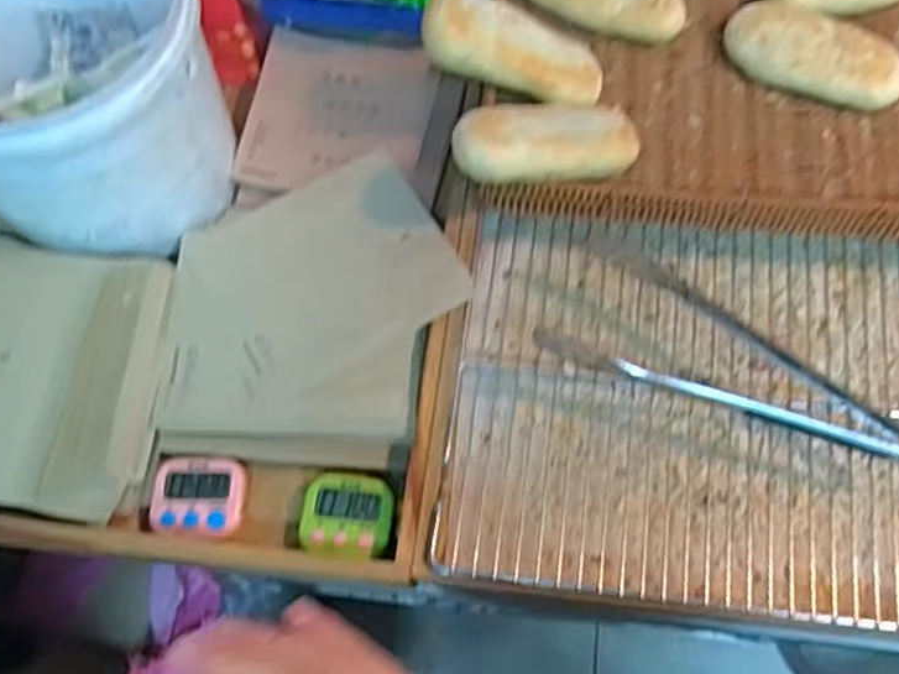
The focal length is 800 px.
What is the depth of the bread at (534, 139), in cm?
57.3
